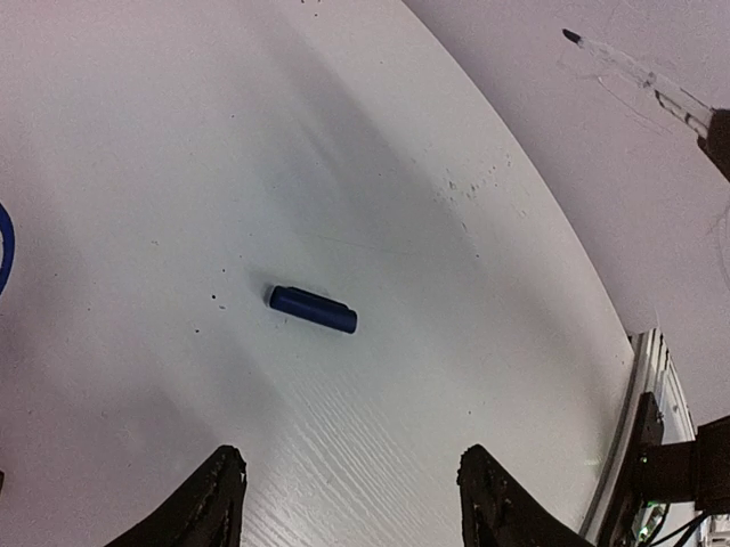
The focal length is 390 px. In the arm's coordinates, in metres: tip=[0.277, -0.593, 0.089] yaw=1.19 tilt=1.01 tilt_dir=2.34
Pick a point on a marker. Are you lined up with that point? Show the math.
Marker: pixel (673, 97)
Going straight down, the gripper lands at: (258, 449)
Gap right in the image ≈ 0.301 m
Gap up in the image ≈ 0.274 m
Image right, in the arm's axes = (cos(yaw), sin(yaw)) = (cos(1.19), sin(1.19)) = (0.372, 0.928)
Image up, in the arm's axes = (-sin(yaw), cos(yaw)) = (-0.928, 0.372)
Move = gap right * image right + gap up * image up = 0.301 * (0.372, 0.928) + 0.274 * (-0.928, 0.372) = (-0.142, 0.381) m
New position = tip + move = (0.277, -0.593) + (-0.142, 0.381) = (0.135, -0.212) m
Distance to move = sqrt((-0.142)^2 + 0.381^2) = 0.407 m
Lined up (within 0.02 m)? 0.407 >= 0.02, so no
